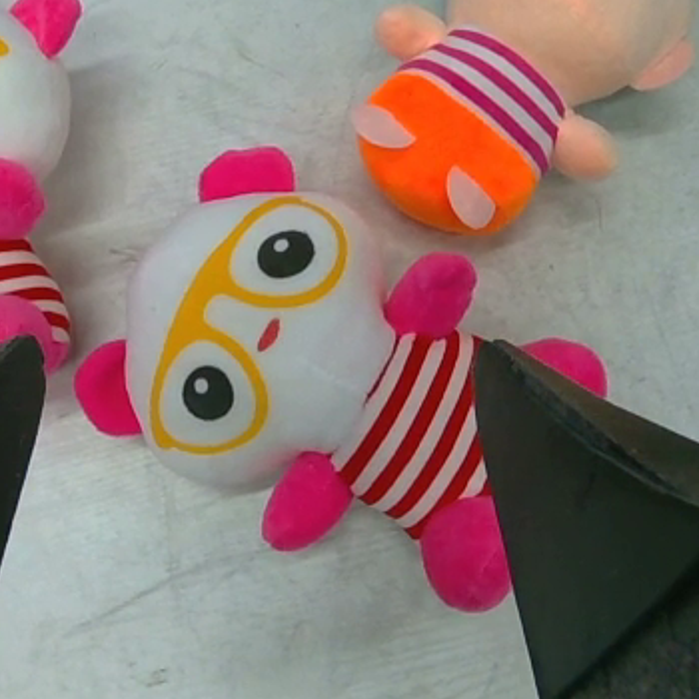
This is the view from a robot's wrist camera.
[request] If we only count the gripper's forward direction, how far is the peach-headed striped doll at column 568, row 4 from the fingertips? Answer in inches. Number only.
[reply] 7.9
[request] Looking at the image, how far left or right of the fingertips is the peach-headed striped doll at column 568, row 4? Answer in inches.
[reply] 4.5 to the right
